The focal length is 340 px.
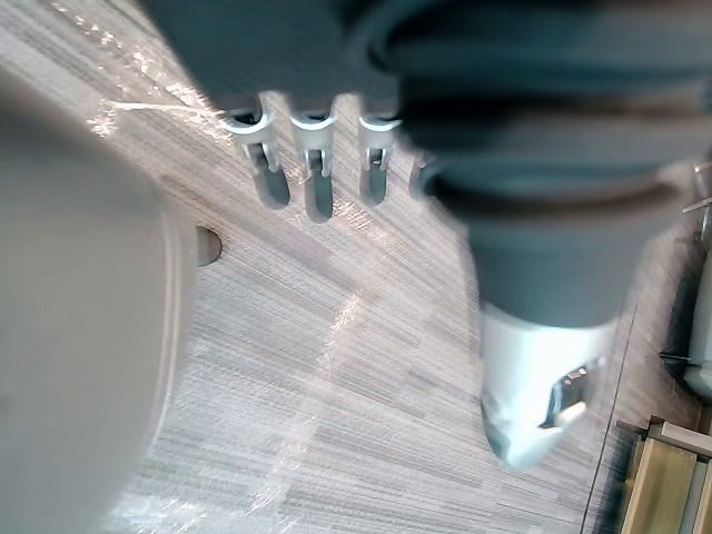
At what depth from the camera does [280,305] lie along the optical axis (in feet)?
1.975

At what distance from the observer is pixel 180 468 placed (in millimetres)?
521

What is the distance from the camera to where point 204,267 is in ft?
1.785

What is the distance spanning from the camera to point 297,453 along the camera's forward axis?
2.026ft

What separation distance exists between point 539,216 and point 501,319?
27mm

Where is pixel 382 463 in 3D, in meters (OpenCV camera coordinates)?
(0.038, 0.399, 0.711)

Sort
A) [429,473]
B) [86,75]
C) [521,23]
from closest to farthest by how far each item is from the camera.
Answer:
1. [521,23]
2. [86,75]
3. [429,473]

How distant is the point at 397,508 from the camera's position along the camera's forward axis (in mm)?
733

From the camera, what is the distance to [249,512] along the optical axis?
22.58 inches

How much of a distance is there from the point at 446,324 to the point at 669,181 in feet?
2.525

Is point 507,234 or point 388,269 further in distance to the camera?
point 388,269

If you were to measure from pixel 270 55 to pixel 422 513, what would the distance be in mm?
932

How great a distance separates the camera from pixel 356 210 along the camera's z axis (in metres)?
0.681

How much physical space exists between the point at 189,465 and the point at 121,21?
66.9 centimetres

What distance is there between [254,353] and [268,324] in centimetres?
5.4

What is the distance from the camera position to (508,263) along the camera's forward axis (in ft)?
0.219

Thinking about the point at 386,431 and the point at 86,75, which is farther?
the point at 386,431

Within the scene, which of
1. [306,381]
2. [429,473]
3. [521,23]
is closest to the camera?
[521,23]

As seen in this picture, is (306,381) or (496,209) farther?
(306,381)

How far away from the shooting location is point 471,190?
61mm

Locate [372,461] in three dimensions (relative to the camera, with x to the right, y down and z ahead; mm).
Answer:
(17, 388, 700)

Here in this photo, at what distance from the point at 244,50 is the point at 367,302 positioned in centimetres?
64.7

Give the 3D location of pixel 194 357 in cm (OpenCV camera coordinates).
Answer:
(-27.1, 13.0, 53.4)
